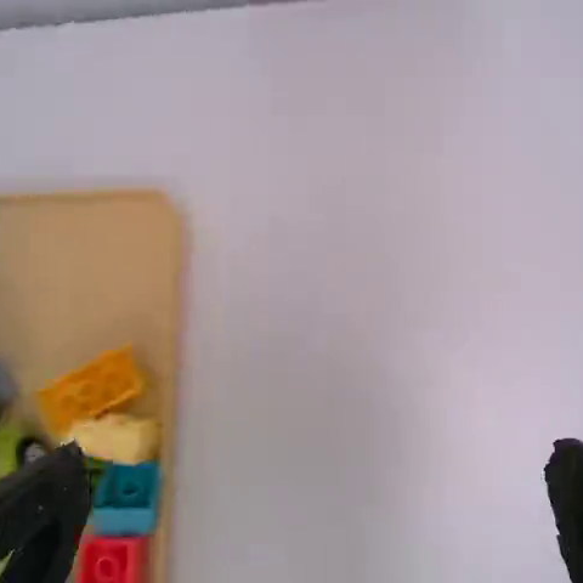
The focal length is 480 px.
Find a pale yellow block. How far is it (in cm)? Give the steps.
Pixel: (115, 437)
Opposite edges: (71, 434), (159, 442)
Size in pixels = sqrt((159 - 71)**2 + (442 - 434)**2) = 88 px
Physical size ~ 5.2 cm
Depth = focal length * physical size / size in pixels = 480 * 5.2 / 88 = 28.4 cm
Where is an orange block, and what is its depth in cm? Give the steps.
Pixel: (90, 389)
Opposite edges: (44, 415), (136, 365)
Size in pixels = sqrt((136 - 44)**2 + (415 - 365)**2) = 105 px
Physical size ~ 6.5 cm
Depth = focal length * physical size / size in pixels = 480 * 6.5 / 105 = 29.7 cm
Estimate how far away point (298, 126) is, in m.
0.347
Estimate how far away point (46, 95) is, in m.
0.375
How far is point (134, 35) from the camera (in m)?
0.378
